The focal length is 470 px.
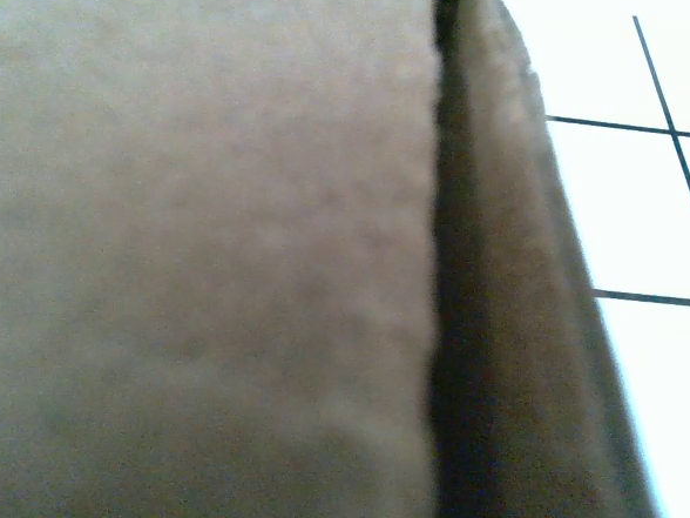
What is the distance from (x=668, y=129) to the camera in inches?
9.89

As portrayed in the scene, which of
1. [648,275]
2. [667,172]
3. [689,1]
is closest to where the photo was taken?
[648,275]

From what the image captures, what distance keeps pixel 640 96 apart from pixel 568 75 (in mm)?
41

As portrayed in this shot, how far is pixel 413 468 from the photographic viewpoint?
0.229 ft

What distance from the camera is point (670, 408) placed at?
18.2 cm

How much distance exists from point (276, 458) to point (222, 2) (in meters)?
0.27

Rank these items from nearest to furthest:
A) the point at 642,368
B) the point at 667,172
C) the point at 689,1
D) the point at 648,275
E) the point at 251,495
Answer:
the point at 251,495 → the point at 642,368 → the point at 648,275 → the point at 667,172 → the point at 689,1

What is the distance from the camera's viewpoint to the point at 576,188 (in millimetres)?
227

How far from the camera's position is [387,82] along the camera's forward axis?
24.6 centimetres

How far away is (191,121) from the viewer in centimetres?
22.5

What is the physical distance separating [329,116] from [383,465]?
0.19 meters

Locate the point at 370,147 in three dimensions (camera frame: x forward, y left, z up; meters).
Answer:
(0.226, -0.012, 0.054)

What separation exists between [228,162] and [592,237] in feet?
0.57

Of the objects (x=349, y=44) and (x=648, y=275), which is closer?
(x=648, y=275)

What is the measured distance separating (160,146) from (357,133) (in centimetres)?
9.5

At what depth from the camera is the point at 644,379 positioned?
18.7 centimetres

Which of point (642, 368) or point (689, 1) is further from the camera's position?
point (689, 1)

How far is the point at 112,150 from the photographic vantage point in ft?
0.70

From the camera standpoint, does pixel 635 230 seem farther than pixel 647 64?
No

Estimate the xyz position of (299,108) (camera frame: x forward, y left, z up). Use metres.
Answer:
(0.233, 0.023, 0.076)

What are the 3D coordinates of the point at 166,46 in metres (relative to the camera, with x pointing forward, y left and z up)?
(0.246, 0.096, 0.114)

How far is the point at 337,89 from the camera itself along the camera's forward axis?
241 millimetres

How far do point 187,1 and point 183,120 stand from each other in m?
0.09
